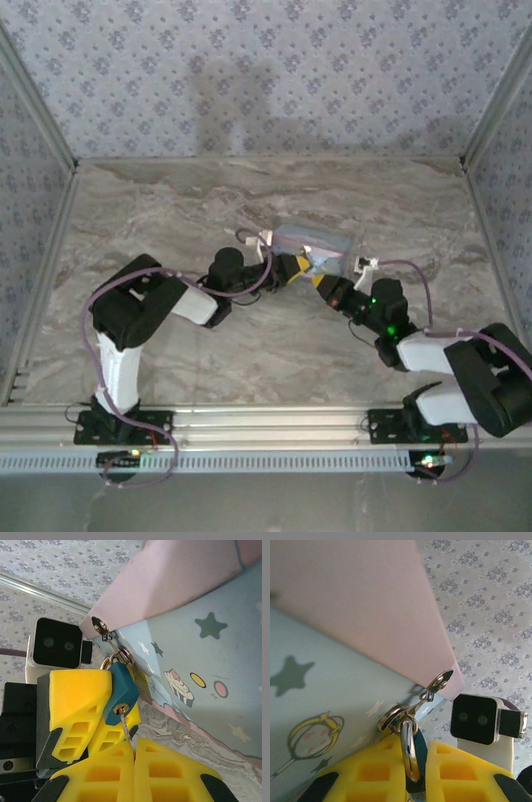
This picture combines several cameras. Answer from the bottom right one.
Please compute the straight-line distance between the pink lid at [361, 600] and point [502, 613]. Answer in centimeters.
around 61.7 cm
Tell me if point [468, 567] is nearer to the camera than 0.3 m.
no
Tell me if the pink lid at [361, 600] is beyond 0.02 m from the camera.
yes
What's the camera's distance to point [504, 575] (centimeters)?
around 55.3 cm
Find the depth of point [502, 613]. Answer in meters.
around 0.566 m
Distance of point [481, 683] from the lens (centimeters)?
around 60.2 cm
